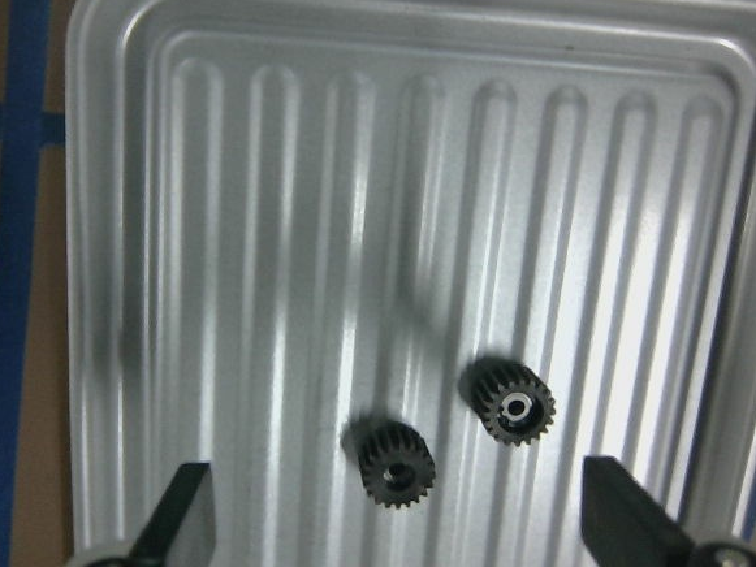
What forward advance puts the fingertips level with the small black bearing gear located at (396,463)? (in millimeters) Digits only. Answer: 17
